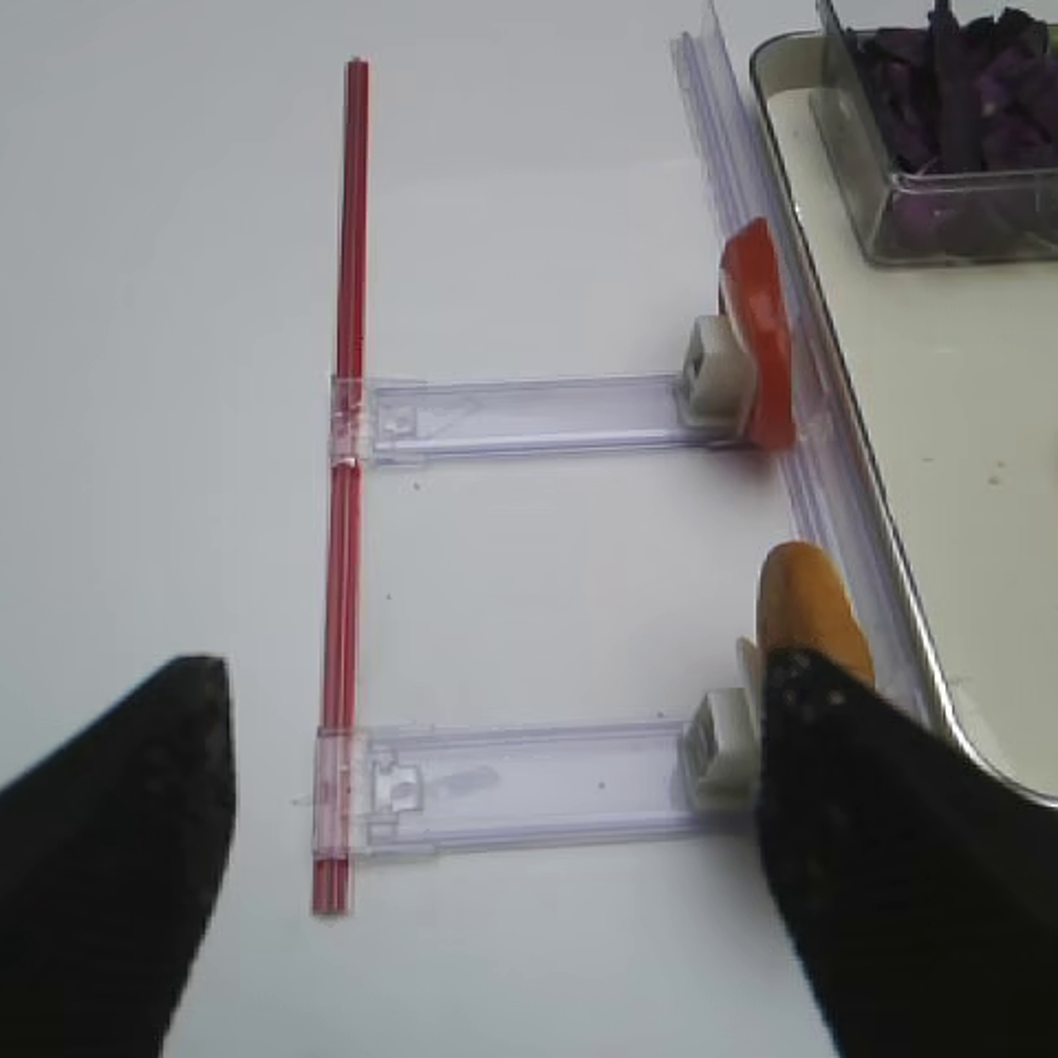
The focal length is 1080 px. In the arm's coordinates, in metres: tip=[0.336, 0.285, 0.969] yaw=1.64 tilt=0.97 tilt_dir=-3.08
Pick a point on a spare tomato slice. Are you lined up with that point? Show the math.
Spare tomato slice: pixel (763, 358)
Going straight down, the gripper lands at: (479, 1019)
Gap right in the image ≈ 0.095 m
Gap up in the image ≈ 0.189 m
Image right, in the arm's axes = (cos(yaw), sin(yaw)) = (cos(1.64), sin(1.64)) = (-0.069, 0.998)
Image up, in the arm's axes = (-sin(yaw), cos(yaw)) = (-0.998, -0.069)
Move = gap right × image right + gap up × image up = 0.095 × (-0.069, 0.998) + 0.189 × (-0.998, -0.069) = (-0.195, 0.082) m
Target = tip + move = (0.336, 0.285) + (-0.195, 0.082) = (0.141, 0.367) m
Distance to move = √((-0.195)² + 0.082²) = 0.212 m
Lined up (within 0.02 m)? 0.212 ≥ 0.02, so no
